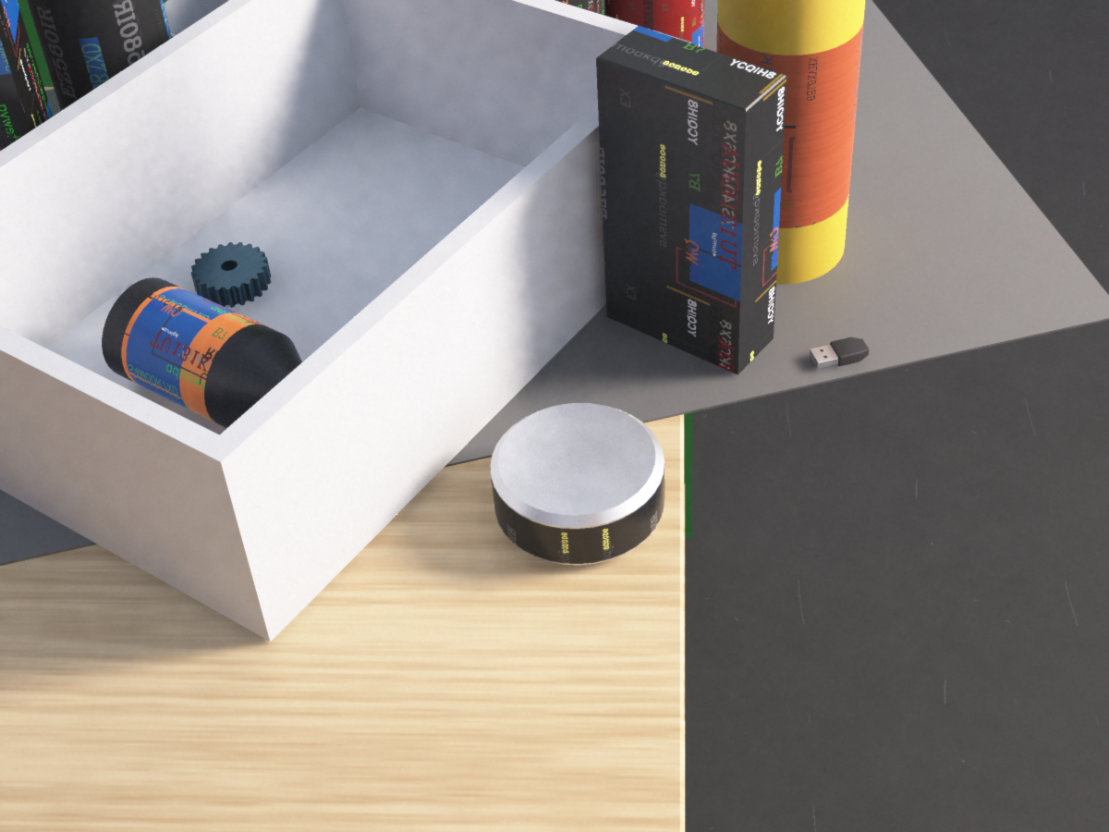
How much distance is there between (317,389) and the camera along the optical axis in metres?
0.732

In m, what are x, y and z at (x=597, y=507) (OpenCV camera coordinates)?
(0.020, 0.043, 0.780)

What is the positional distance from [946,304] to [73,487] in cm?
47.8

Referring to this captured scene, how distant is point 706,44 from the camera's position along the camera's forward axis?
1133mm

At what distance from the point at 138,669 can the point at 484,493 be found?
7.49 inches

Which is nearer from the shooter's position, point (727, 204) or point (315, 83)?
point (727, 204)

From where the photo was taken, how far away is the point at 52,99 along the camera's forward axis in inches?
44.40

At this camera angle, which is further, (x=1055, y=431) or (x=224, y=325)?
(x=1055, y=431)

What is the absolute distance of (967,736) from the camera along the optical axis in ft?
5.539

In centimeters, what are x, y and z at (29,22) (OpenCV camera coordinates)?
(-46.9, -35.1, 147.8)

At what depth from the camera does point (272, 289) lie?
0.961 m

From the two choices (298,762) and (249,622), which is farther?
(249,622)

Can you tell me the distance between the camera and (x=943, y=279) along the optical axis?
3.081 ft

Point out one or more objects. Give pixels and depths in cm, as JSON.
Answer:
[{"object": "can", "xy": [578, 483], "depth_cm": 79.2}, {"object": "box", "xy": [690, 194], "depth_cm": 83.0}]

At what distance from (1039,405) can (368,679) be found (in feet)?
4.748

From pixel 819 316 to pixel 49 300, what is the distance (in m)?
0.429

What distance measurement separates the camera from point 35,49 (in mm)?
1497

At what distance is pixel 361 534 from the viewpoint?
0.809 meters
